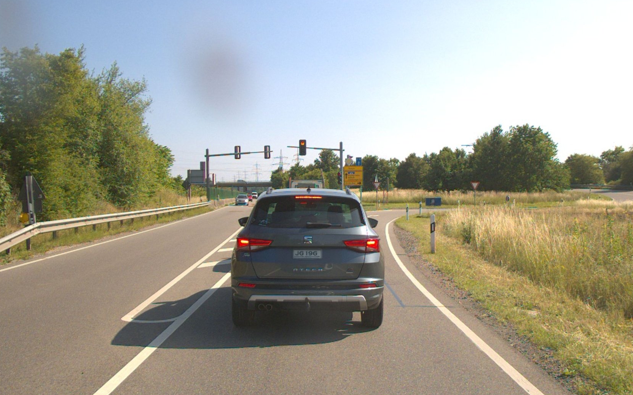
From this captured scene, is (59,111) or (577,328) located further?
(59,111)

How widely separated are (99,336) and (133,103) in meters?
33.3

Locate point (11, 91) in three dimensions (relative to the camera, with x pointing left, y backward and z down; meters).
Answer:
(11.45, -23.37, -3.82)

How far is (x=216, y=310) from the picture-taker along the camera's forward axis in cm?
818

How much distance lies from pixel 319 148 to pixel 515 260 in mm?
43814

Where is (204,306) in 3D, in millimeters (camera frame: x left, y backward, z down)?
(1546, -8554, 1444)

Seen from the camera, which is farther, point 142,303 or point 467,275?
point 467,275

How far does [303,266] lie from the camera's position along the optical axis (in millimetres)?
6605

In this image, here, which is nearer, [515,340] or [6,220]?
[515,340]

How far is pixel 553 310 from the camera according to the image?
879 centimetres

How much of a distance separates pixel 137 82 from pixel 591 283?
32889mm

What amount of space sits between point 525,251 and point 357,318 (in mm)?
8741

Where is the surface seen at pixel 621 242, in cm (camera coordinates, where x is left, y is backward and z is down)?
(-613, -1222, 87)

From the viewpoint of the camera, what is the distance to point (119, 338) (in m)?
6.70

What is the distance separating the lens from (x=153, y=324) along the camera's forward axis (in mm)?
7364

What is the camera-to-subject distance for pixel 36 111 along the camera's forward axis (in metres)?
24.0

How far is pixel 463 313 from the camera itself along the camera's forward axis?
8.25 m

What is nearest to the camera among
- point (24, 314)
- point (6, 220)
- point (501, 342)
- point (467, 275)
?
point (501, 342)

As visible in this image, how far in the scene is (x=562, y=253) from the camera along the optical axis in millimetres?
13400

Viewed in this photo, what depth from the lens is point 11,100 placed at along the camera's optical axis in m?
24.3

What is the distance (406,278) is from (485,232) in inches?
306

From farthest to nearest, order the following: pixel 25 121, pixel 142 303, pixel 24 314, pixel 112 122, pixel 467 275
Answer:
pixel 112 122
pixel 25 121
pixel 467 275
pixel 142 303
pixel 24 314

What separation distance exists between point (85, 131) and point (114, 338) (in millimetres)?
28545
